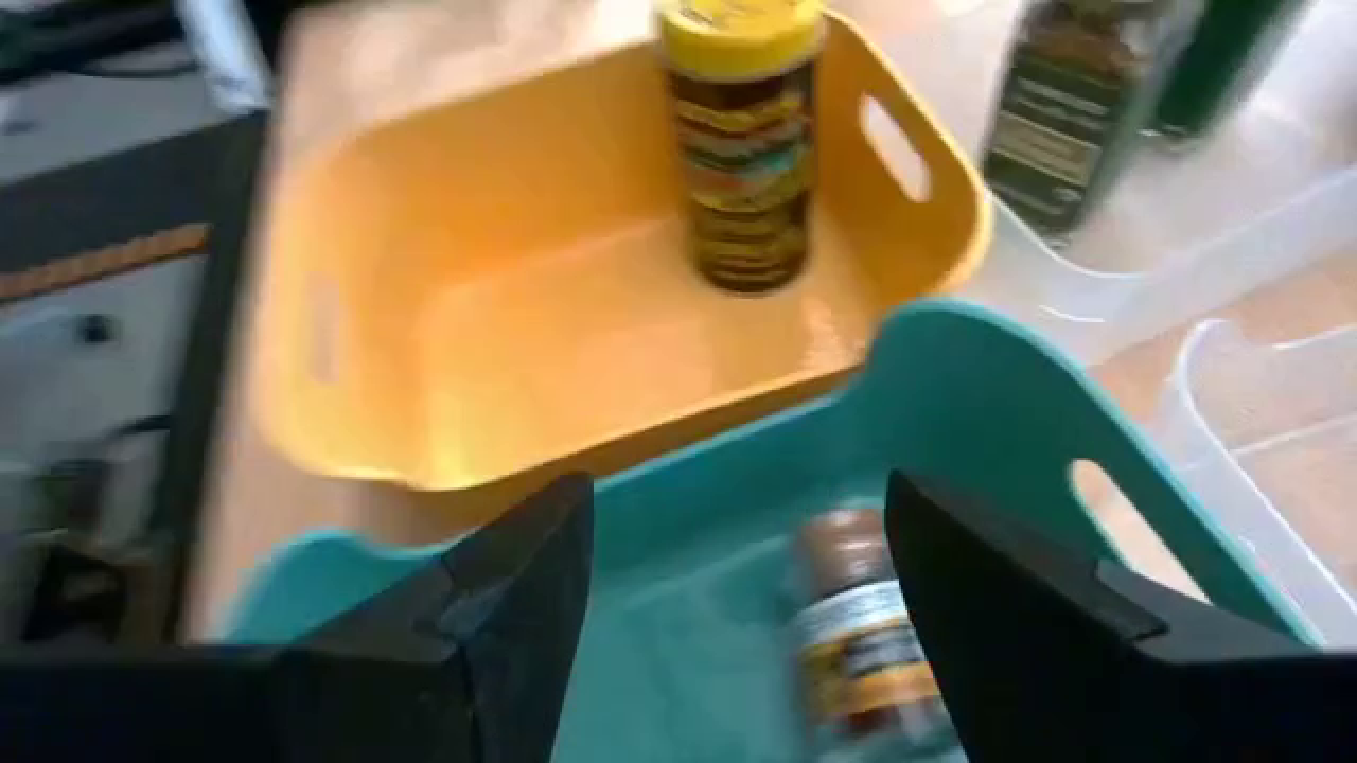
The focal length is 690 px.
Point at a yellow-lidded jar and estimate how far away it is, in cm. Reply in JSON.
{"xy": [741, 132], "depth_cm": 21.9}
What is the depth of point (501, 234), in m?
0.28
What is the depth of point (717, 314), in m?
0.28
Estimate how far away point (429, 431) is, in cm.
26.6
